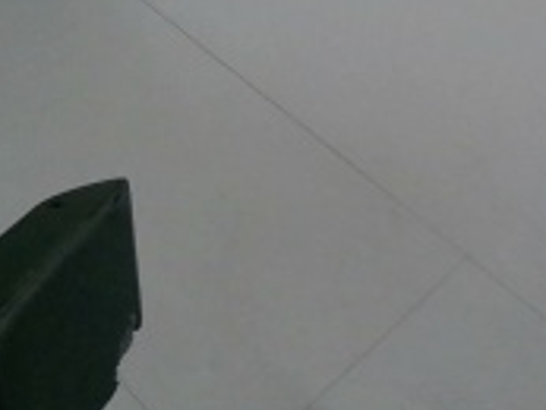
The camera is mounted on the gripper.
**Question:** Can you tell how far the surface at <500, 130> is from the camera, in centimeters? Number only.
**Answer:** 22.8

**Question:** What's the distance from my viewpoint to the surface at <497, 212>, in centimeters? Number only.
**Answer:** 20.8

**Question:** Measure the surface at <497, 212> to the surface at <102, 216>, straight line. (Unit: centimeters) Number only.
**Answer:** 14.8

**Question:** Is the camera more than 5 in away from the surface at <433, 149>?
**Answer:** Yes.

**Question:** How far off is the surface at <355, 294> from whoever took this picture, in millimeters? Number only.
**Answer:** 191

